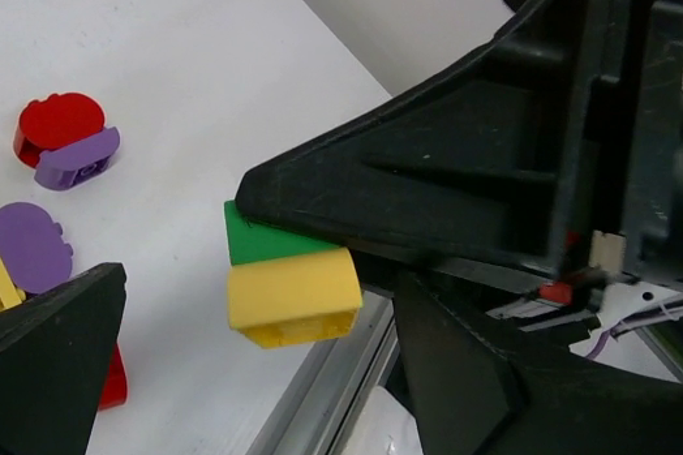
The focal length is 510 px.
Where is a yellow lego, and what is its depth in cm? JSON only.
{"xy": [292, 300], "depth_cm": 13.2}
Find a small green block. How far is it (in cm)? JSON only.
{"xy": [252, 241], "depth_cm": 14.1}
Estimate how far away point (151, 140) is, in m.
0.440
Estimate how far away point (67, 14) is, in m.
0.447
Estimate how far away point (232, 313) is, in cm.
13.4
